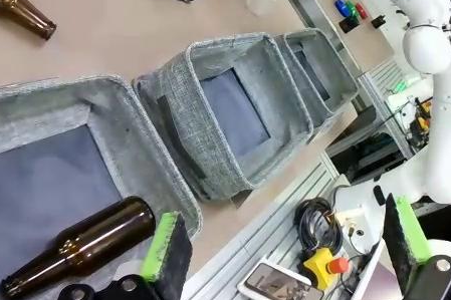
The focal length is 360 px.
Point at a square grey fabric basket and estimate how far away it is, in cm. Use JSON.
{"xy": [226, 106], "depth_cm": 66.6}
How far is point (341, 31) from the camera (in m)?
1.97
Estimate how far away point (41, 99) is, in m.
0.36
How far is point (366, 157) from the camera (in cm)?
264.3
